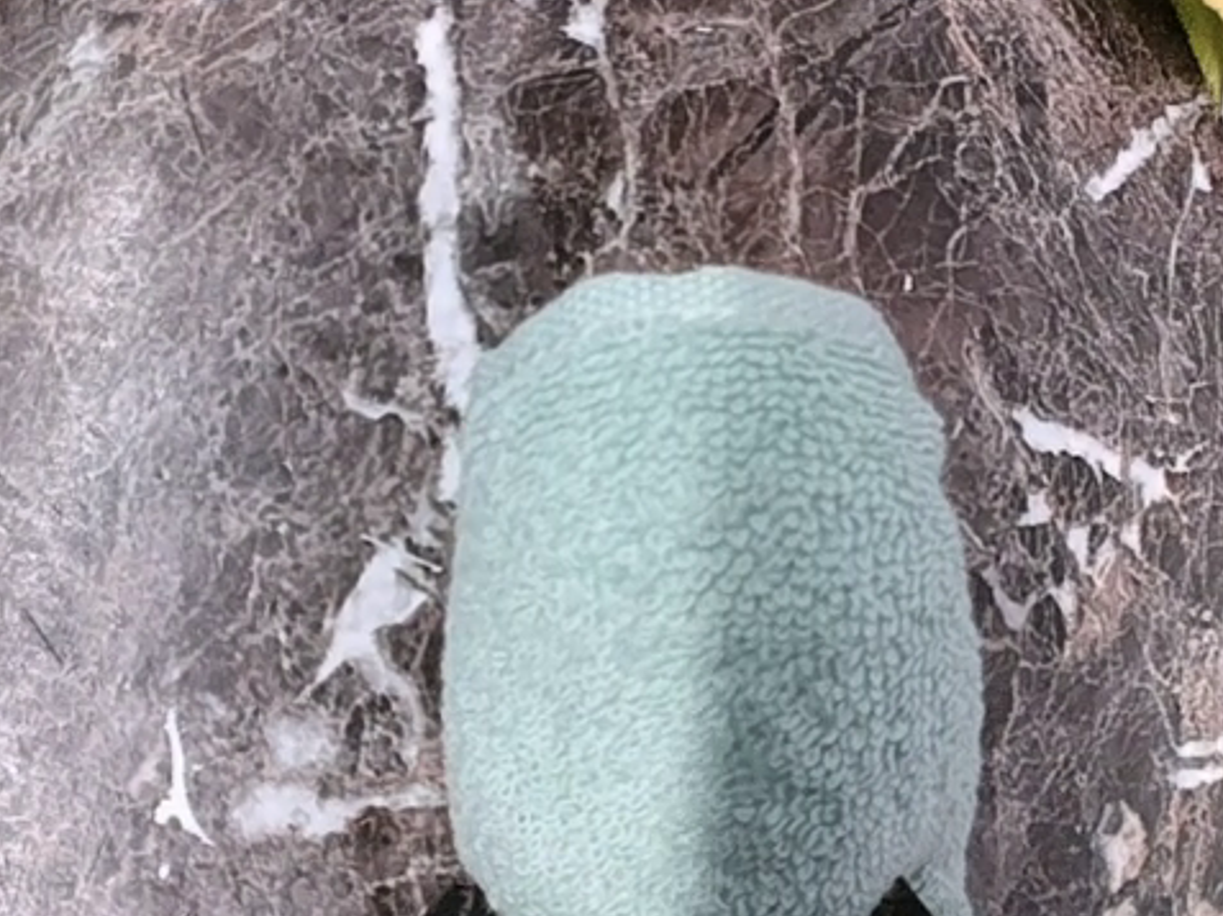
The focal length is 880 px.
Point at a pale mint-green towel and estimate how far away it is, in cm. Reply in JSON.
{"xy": [711, 696], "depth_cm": 7.0}
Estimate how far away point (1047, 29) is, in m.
0.161
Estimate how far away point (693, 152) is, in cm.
13.2
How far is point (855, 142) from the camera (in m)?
0.141
